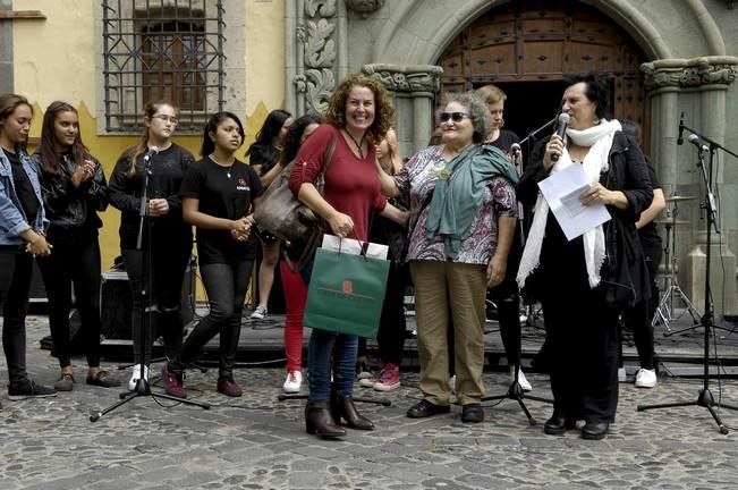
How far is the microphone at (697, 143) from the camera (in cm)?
565.6
